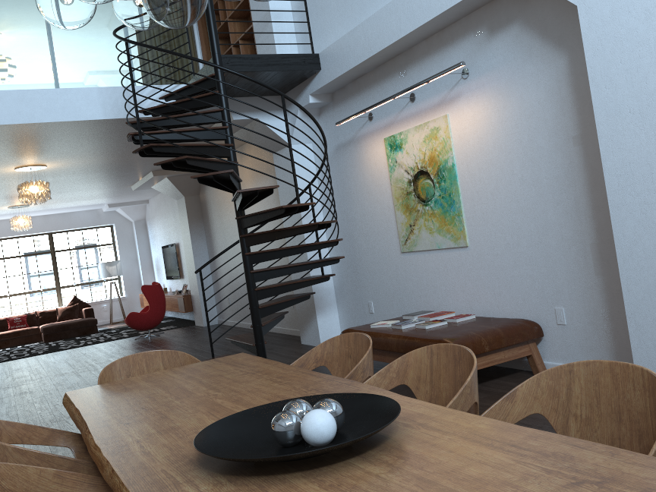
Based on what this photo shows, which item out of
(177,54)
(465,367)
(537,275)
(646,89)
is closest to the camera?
(465,367)

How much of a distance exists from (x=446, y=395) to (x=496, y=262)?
126 inches

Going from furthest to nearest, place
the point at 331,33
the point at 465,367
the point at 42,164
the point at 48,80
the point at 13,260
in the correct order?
the point at 13,260, the point at 42,164, the point at 331,33, the point at 48,80, the point at 465,367

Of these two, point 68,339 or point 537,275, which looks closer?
point 537,275

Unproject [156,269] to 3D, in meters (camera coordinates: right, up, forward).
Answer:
(-4.42, -0.60, 17.38)

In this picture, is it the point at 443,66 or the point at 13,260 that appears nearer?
the point at 443,66

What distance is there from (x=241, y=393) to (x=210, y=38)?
196 inches

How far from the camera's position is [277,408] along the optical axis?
219 cm

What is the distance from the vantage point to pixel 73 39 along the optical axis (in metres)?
7.32

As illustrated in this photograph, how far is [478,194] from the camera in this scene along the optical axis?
580cm

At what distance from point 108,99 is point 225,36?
3589 mm

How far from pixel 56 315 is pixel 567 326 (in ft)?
44.9

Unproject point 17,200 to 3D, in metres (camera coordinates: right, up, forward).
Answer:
(-6.16, 0.90, 13.29)

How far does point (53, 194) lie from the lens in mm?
13221

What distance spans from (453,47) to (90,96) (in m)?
3.98

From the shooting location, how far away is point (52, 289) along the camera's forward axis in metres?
17.3

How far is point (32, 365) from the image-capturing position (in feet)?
36.1

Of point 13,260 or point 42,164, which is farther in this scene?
point 13,260

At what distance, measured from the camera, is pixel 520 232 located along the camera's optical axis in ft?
17.8

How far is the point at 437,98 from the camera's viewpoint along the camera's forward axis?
20.0ft

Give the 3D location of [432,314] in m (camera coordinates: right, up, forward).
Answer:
(0.95, -0.62, 6.14)

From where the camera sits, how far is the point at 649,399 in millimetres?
1878

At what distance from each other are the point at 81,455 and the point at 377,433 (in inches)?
66.6
